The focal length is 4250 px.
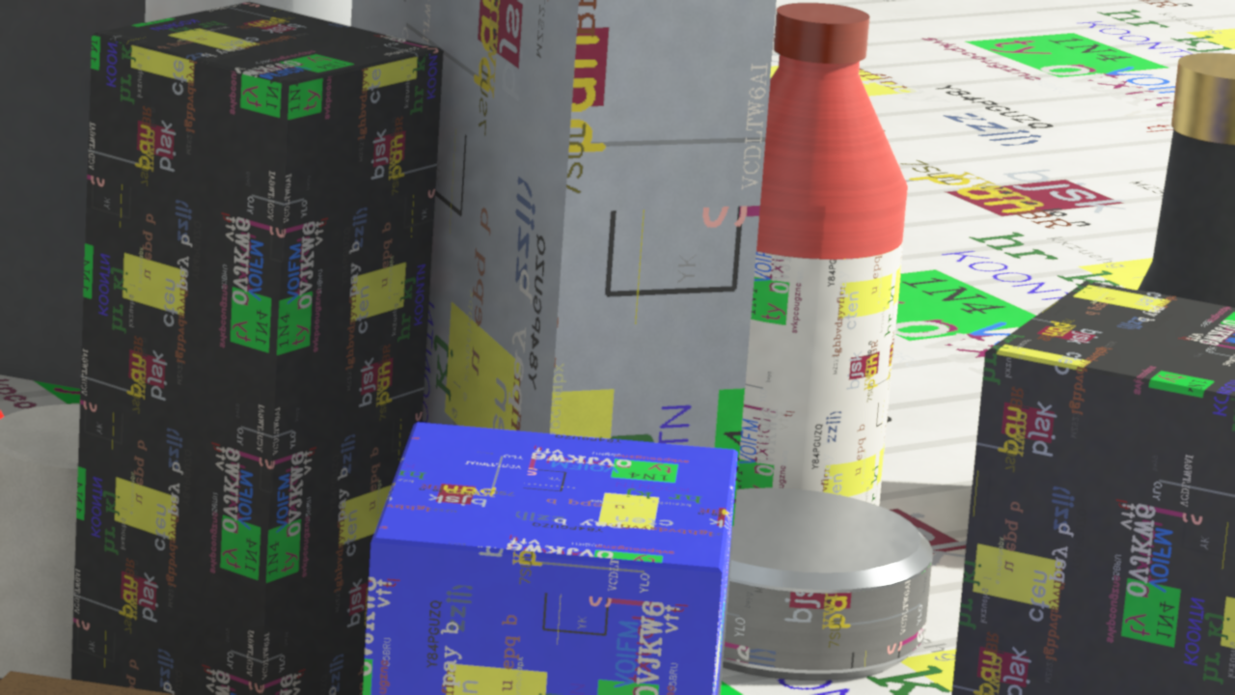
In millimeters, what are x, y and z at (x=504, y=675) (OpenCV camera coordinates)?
(-23, 65, 844)

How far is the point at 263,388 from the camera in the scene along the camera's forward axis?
1.138 meters

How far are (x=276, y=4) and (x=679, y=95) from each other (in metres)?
0.265

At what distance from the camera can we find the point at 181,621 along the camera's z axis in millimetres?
1174

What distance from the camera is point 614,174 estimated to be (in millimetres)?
1093

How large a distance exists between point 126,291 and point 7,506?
0.103m

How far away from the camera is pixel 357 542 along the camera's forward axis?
3.875 feet

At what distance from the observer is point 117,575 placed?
1186 millimetres

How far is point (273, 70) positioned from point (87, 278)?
9.1 cm

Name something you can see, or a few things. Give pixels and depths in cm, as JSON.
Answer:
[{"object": "can", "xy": [823, 586], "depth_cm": 128.1}]

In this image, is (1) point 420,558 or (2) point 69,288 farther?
(2) point 69,288

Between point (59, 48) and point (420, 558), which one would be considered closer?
point (420, 558)

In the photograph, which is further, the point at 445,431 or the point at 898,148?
the point at 898,148

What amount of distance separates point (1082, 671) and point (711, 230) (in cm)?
20.5

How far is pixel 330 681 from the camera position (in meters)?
1.186

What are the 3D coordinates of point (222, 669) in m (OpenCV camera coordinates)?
(-0.109, 0.088, 1.168)

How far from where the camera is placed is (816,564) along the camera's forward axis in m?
1.290

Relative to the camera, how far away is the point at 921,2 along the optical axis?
223.4 centimetres
